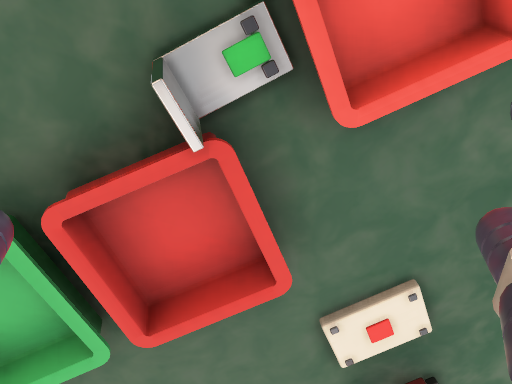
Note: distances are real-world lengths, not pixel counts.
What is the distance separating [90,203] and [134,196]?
0.158 ft

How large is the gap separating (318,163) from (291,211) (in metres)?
0.05

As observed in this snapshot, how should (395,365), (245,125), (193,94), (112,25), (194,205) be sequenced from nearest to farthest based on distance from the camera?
(112,25), (193,94), (245,125), (194,205), (395,365)

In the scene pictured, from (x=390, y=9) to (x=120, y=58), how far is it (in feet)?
0.60

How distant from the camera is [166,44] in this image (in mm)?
315

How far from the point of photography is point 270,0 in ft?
1.02

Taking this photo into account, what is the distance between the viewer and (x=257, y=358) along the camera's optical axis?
1.573ft

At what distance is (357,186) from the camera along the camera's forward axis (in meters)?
0.40

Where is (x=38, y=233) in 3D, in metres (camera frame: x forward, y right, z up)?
(0.369, -0.167, -0.032)

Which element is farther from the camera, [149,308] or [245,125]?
[149,308]

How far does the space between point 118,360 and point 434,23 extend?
39.1 cm

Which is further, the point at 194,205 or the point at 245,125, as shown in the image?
the point at 194,205

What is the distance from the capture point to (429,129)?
1.246 feet

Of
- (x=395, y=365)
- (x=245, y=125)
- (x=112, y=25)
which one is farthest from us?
(x=395, y=365)

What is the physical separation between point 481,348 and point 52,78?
1.657 ft

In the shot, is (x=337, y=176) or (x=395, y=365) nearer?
(x=337, y=176)

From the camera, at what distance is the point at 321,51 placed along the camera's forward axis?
29.3 centimetres

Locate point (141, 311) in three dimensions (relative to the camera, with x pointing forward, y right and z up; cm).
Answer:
(39.8, -9.5, -9.9)

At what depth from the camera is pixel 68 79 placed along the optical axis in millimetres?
316

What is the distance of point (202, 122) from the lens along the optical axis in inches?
13.61

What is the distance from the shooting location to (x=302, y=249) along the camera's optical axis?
419 mm

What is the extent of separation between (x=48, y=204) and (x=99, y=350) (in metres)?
0.12

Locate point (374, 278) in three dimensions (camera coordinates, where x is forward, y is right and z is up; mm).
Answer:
(451, 111, -81)
